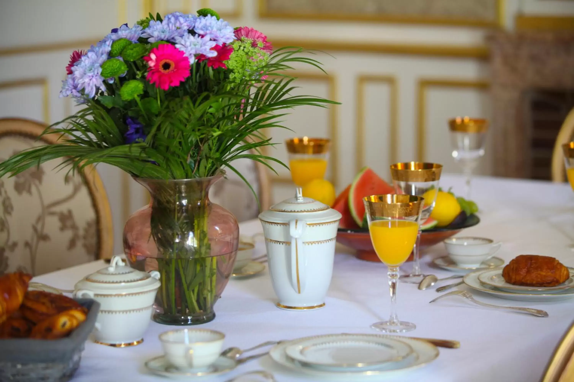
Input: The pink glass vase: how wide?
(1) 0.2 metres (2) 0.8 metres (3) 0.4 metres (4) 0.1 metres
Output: 1
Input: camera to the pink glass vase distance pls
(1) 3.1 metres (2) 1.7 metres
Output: 2
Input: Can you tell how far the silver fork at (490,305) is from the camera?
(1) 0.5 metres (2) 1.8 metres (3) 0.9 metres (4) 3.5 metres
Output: 2
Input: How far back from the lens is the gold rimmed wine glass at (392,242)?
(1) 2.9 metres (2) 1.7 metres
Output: 2
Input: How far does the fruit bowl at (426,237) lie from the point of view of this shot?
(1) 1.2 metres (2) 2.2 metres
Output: 2
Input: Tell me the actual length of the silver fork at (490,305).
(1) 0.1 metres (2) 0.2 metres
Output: 2
